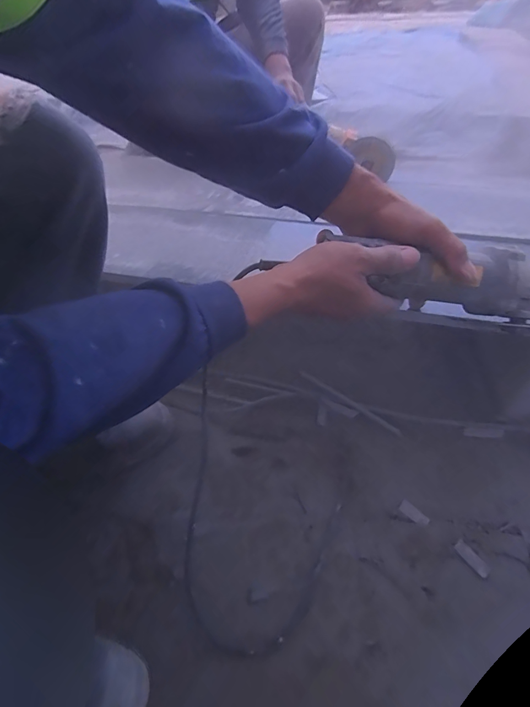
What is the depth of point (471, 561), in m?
0.48
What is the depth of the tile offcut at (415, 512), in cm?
52.5
